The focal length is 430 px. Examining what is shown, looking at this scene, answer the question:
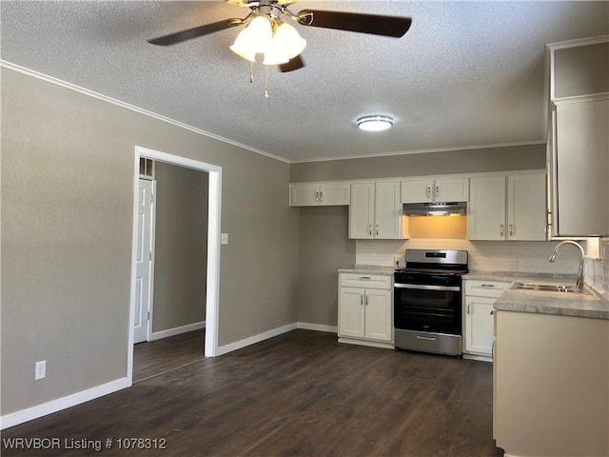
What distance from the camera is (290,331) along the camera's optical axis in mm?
5965

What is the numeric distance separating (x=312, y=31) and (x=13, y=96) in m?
2.05

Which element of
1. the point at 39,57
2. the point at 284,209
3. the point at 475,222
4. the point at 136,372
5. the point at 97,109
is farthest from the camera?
the point at 284,209

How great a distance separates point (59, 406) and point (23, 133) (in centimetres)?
193

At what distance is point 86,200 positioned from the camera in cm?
332

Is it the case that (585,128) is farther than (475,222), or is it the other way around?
(475,222)

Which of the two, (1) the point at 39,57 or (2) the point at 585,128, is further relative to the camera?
(1) the point at 39,57

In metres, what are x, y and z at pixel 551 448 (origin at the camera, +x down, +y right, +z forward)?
(1.18, 1.32, 2.32)

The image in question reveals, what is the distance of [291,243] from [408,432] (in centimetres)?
356

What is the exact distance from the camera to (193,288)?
605 centimetres

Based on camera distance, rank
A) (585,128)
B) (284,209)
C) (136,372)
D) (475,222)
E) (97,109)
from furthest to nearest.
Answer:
(284,209) > (475,222) > (136,372) > (97,109) > (585,128)

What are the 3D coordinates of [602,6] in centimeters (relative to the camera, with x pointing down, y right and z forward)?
(-105, 140, 204)

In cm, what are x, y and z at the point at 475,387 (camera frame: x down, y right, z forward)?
(138, 149, 376)

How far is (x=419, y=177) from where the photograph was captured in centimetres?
526

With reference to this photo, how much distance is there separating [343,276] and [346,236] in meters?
0.75

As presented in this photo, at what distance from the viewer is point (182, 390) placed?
11.7ft

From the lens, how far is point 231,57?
269 cm

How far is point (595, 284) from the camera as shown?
3133 mm

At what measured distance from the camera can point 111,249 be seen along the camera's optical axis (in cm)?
351

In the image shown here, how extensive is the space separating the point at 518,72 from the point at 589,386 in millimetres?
1929

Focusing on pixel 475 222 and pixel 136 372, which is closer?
pixel 136 372

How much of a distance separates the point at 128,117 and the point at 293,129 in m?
1.55

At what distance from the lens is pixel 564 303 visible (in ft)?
8.03
